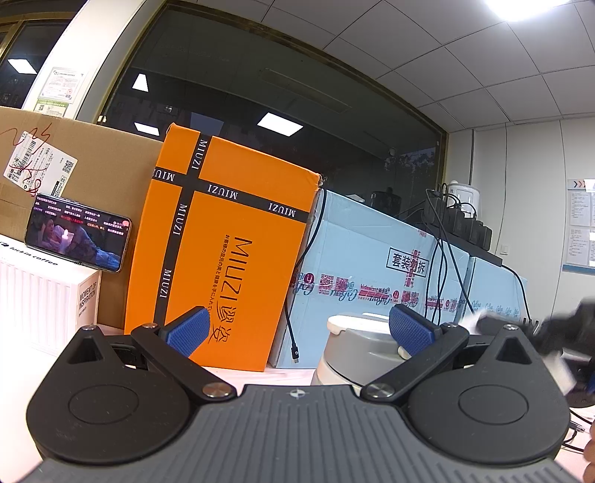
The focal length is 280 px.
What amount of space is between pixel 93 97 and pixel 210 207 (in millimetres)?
1807

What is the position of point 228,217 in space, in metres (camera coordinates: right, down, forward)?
(-0.084, -0.032, 0.326)

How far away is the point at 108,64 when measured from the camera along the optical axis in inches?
48.84

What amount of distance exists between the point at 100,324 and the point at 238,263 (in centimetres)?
24.1

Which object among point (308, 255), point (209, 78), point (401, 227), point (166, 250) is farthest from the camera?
point (209, 78)

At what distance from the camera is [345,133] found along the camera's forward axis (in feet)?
10.892

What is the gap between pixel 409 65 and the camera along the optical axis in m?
1.952

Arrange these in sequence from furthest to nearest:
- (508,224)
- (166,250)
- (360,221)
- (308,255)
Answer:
(508,224), (360,221), (308,255), (166,250)

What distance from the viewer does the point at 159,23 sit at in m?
1.603

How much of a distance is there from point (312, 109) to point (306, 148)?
0.594m

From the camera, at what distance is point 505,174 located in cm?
211.8

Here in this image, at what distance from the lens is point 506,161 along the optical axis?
83.37 inches

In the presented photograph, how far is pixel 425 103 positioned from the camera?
2440mm

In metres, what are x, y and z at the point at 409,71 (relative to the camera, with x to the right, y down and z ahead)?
(1.006, -1.558, 2.030)

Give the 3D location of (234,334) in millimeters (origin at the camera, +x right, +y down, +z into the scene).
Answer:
(-85, 122, 352)

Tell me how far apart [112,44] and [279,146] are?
2.363 m

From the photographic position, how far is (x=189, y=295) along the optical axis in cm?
32.0

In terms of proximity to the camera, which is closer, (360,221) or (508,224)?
(360,221)

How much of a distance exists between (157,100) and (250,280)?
281.8 centimetres

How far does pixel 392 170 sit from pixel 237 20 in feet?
8.430

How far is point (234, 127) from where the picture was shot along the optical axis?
9.287 ft

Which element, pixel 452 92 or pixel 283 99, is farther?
pixel 283 99
